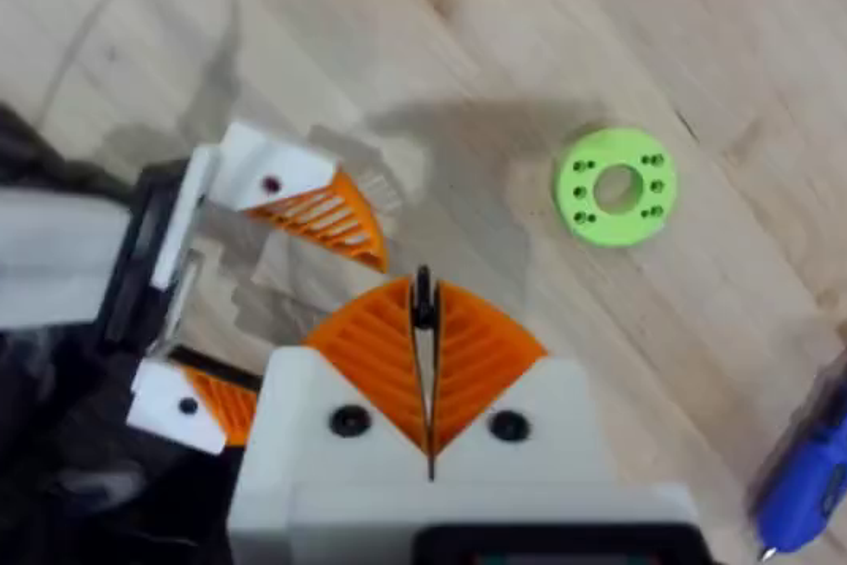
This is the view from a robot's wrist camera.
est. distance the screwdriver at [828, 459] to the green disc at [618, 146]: 31.1 cm.
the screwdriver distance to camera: 46.9 cm.
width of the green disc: 9.0 cm.
